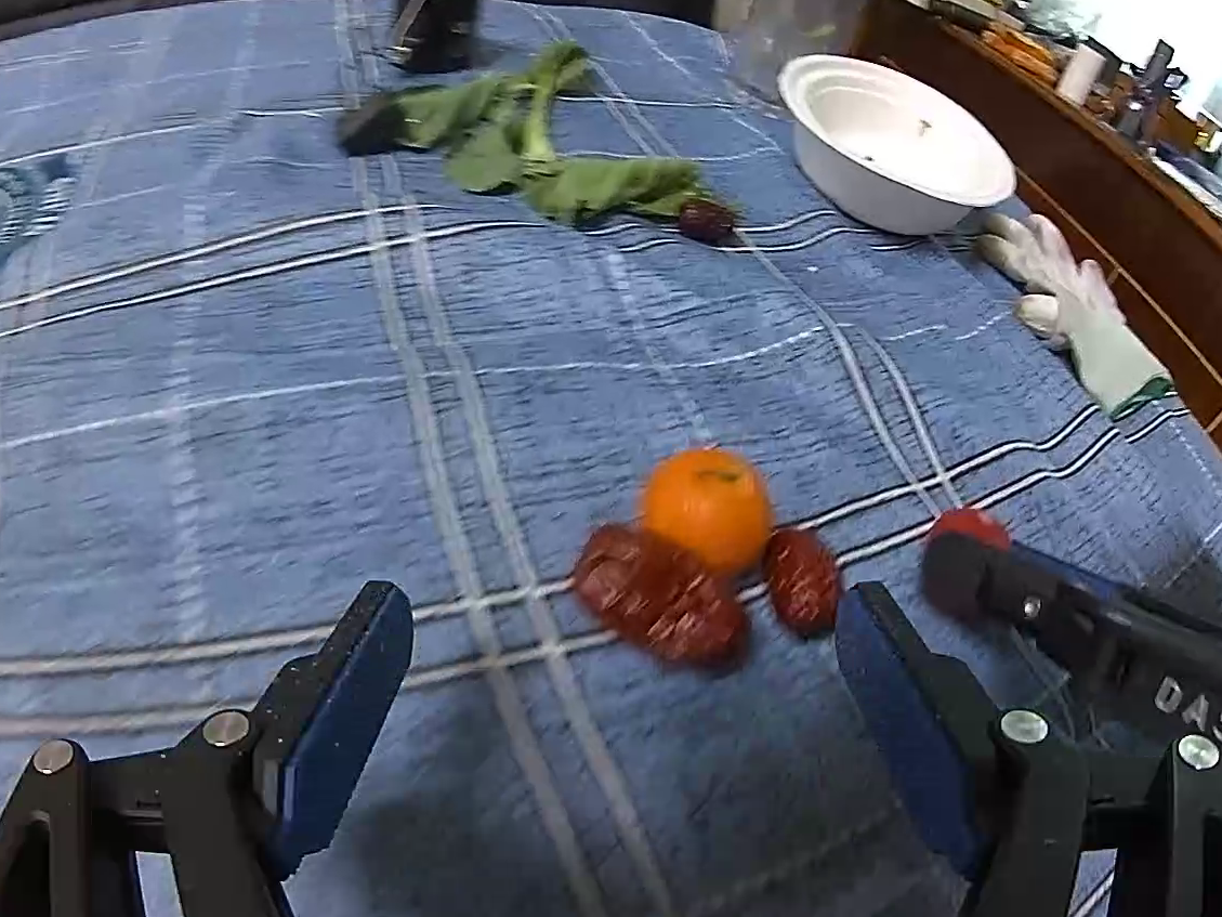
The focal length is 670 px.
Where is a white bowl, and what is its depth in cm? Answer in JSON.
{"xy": [896, 153], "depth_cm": 38.4}
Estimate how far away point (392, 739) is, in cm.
12.6
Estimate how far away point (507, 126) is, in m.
0.307
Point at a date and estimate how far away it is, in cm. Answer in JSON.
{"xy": [649, 588], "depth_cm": 14.5}
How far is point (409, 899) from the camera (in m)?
0.103
